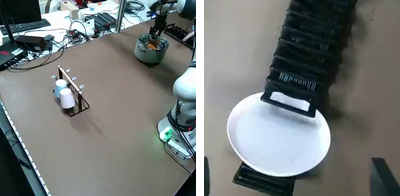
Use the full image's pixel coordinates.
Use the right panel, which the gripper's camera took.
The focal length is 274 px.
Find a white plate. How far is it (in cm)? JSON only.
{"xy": [279, 135], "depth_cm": 49.8}
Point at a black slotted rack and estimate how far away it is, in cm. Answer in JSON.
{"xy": [312, 35], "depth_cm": 51.4}
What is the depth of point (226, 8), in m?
0.558
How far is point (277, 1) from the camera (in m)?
0.549
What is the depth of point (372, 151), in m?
0.575
